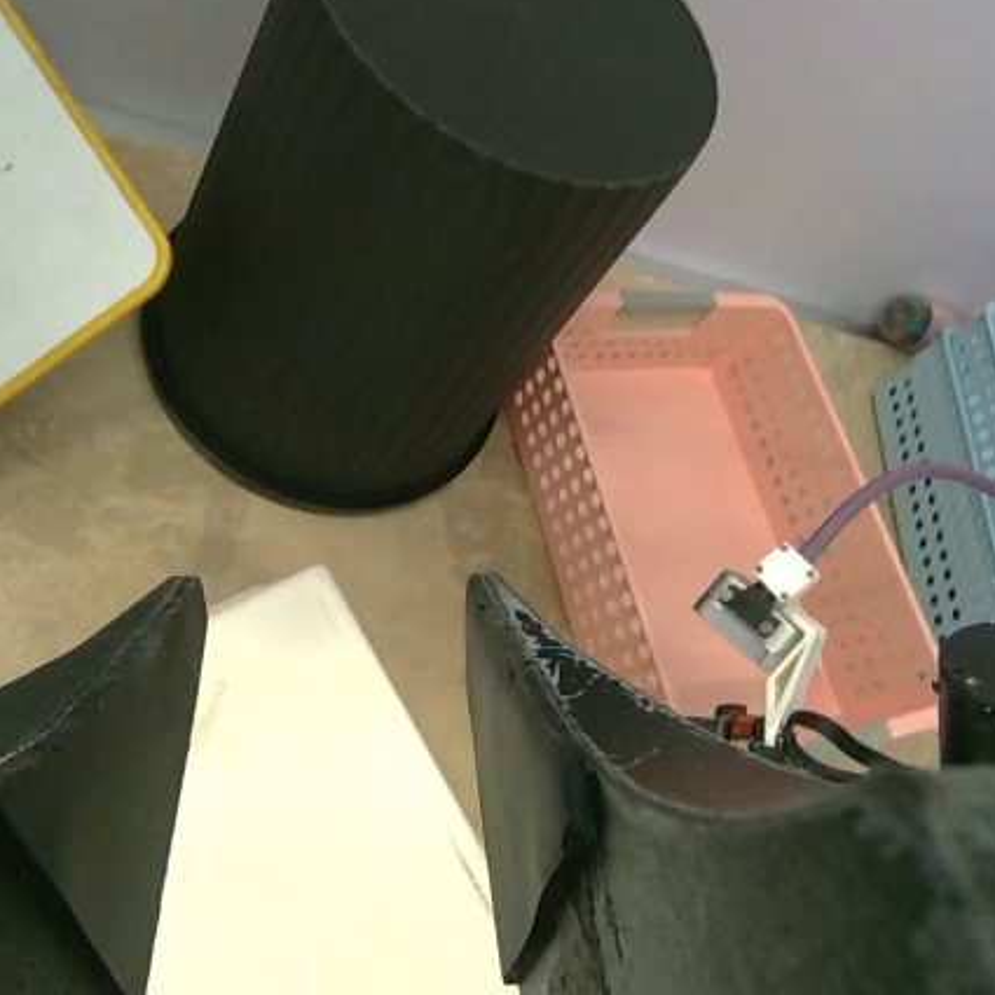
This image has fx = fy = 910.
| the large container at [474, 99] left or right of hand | Right. |
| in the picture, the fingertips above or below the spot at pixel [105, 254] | Below. |
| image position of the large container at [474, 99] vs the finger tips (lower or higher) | Higher. |
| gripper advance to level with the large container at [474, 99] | 22.8 centimeters. |
